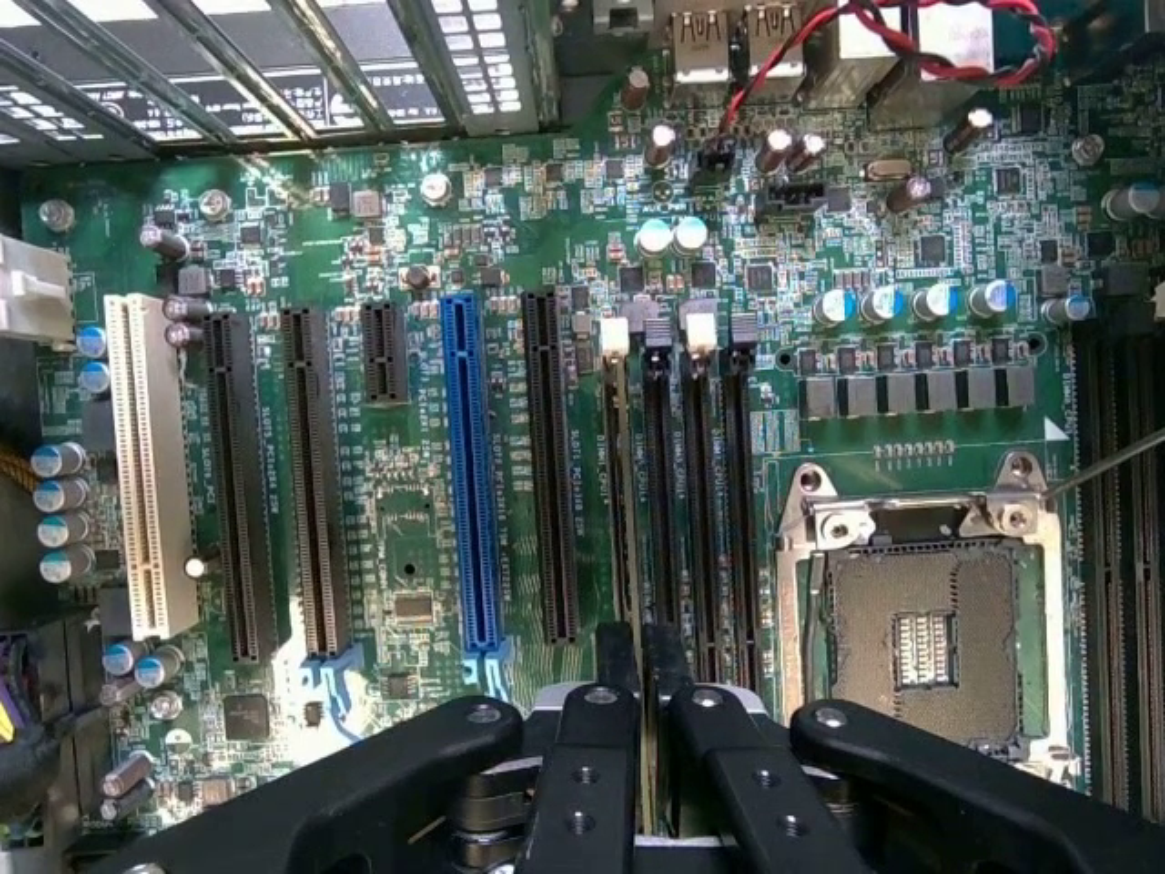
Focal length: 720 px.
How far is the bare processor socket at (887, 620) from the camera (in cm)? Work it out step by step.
Real size ≈ 7.6 cm
Edges: (784, 625), (1064, 613)
Size in pixels = √((1064 - 784)² + (625 - 613)²) = 280 px
Distance from the camera = focal length × real size / size in pixels = 720 × 7.6 / 280 = 19.5 cm
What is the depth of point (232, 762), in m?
0.195
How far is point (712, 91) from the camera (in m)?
0.178
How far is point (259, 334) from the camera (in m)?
0.191
